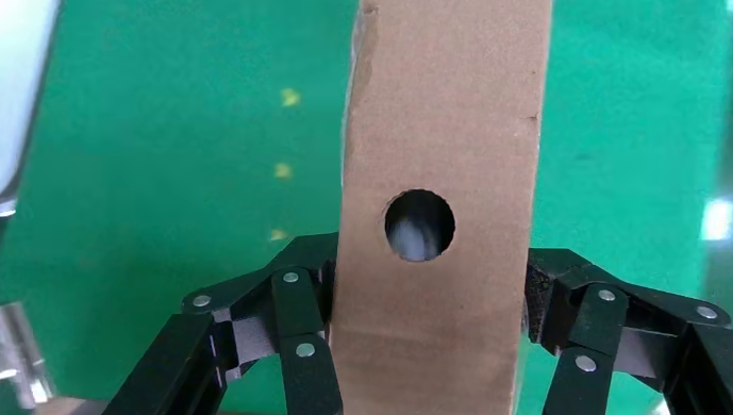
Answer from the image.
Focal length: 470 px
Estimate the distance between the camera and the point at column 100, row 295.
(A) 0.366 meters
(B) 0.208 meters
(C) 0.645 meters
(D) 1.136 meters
(A) 0.366 meters
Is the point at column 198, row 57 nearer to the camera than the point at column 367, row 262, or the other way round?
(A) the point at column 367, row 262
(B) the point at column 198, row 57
(A) the point at column 367, row 262
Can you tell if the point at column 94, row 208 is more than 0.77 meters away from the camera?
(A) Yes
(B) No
(B) No
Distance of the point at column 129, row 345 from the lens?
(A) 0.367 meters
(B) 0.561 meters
(A) 0.367 meters
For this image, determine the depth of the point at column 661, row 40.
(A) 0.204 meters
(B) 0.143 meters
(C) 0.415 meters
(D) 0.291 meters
(C) 0.415 meters
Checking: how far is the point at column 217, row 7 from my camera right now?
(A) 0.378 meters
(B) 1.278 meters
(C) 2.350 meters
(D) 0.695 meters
(A) 0.378 meters
